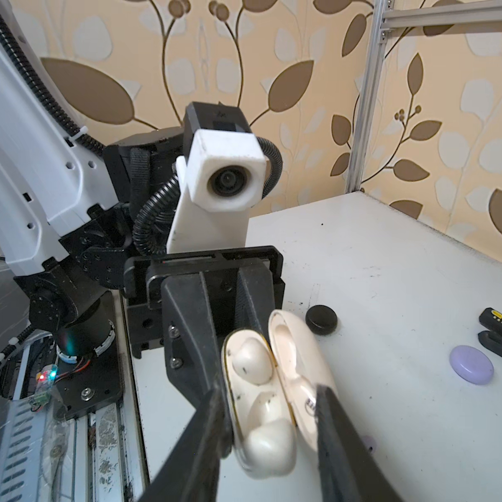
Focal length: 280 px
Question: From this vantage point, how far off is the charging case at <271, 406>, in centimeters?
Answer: The distance between the lens and the charging case at <271, 406> is 11.4 centimeters.

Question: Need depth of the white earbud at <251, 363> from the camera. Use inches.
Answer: The distance from the camera to the white earbud at <251, 363> is 4.6 inches.

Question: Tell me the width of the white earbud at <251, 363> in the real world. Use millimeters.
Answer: The white earbud at <251, 363> has a width of 17 millimeters.

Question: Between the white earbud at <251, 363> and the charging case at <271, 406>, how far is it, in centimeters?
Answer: The real-world distance between the charging case at <271, 406> and the white earbud at <251, 363> is approximately 1.8 centimeters.

